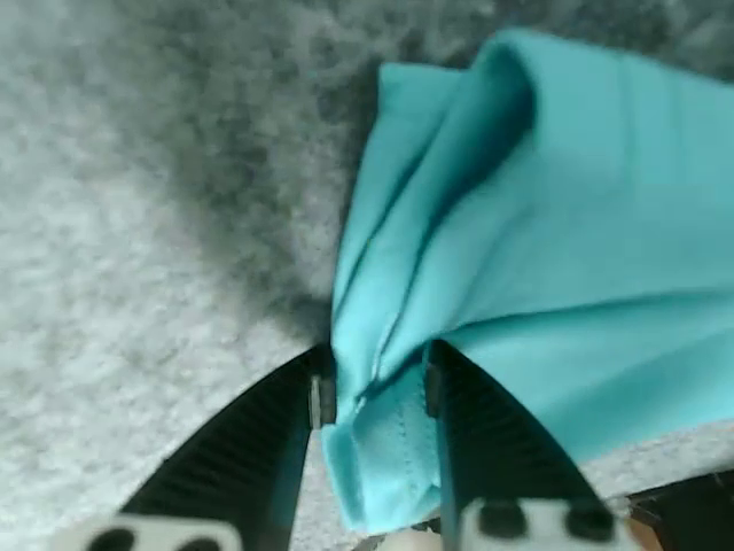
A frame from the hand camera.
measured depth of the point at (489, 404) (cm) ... 10.4
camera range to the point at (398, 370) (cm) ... 12.6
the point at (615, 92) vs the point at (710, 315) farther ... point at (710, 315)
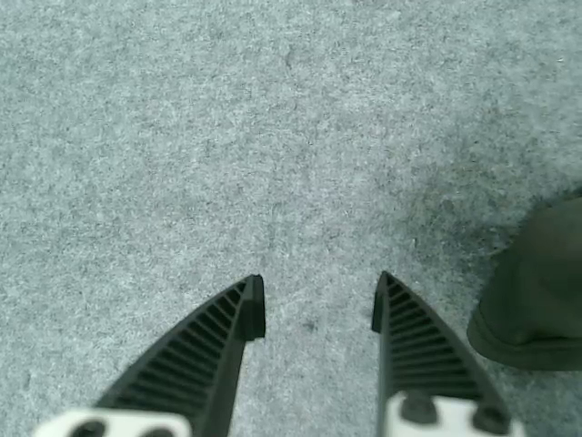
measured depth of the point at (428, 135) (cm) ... 28.1
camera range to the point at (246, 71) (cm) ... 31.6
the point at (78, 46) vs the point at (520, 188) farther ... point at (78, 46)
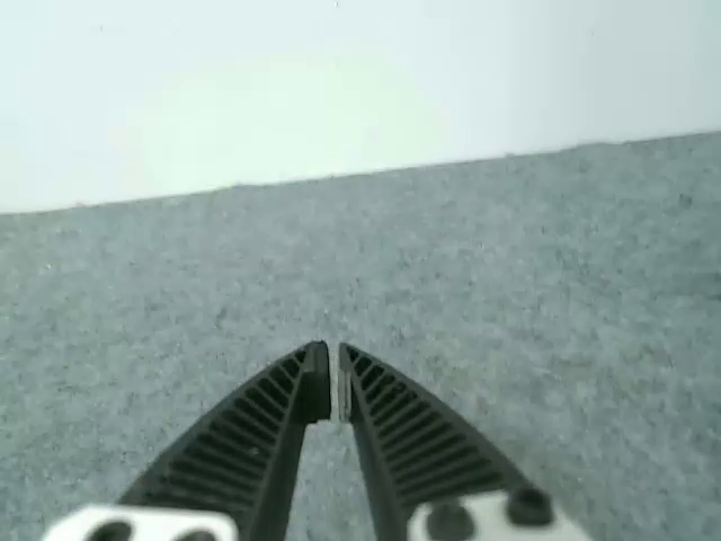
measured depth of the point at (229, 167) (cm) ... 58.0
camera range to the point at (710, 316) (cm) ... 38.8
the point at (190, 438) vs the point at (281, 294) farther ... point at (281, 294)
